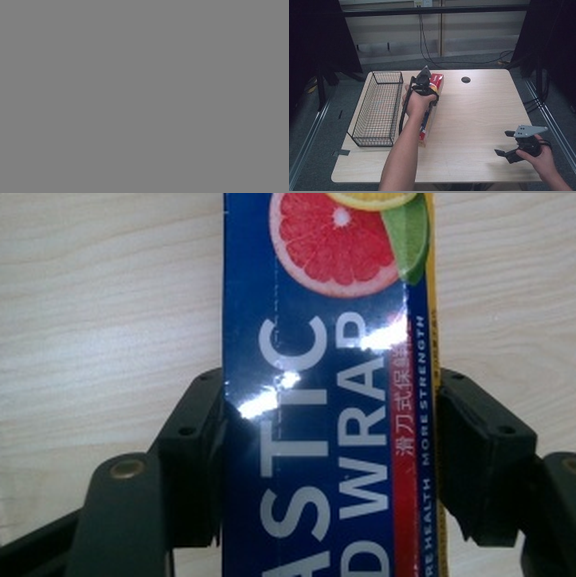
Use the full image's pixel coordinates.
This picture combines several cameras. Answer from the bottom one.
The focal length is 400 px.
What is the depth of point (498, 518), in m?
0.074
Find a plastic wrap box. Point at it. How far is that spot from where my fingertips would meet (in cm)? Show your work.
Where the fingertips would meet: at (322, 397), depth: about 11.4 cm
Plastic wrap box: at (330, 379), depth: about 8.4 cm
Ahead = object depth - fingertip depth = 8.4 - 11.4 = -3.0 cm
Right of the fingertips: about -0.1 cm
Down from the fingertips: about -0.6 cm
Straight-line distance = sqrt(ahead^2 + right^2 + down^2) = sqrt((-3.0)^2 + (-0.1)^2 + (-0.6)^2) = 3.1 cm
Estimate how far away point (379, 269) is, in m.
0.086
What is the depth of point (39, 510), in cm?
20.2
